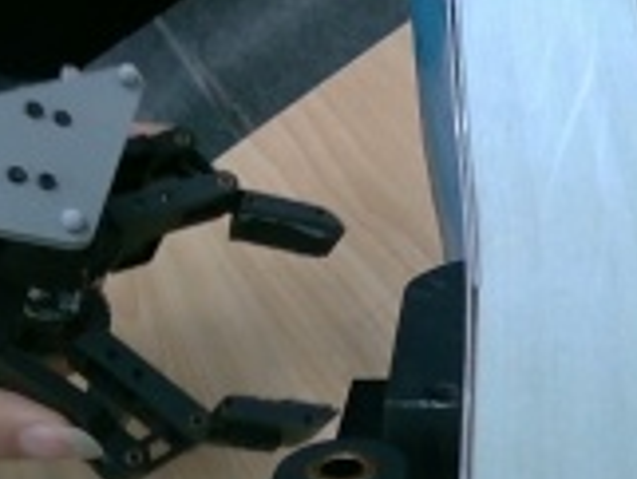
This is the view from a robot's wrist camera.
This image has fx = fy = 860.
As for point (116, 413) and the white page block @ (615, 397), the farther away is point (116, 413).
